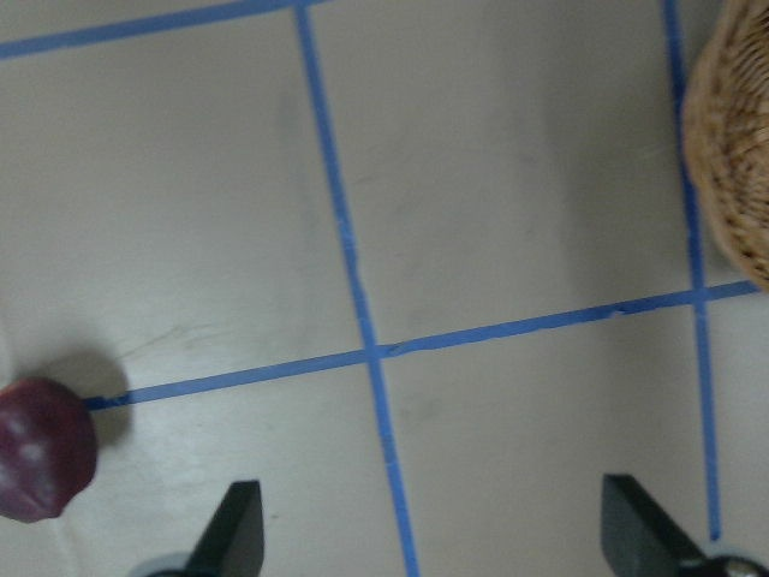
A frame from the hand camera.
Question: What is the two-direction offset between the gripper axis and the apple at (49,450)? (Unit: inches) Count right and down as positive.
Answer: -8.7, 2.5

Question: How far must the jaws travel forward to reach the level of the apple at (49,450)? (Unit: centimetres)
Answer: 17.9

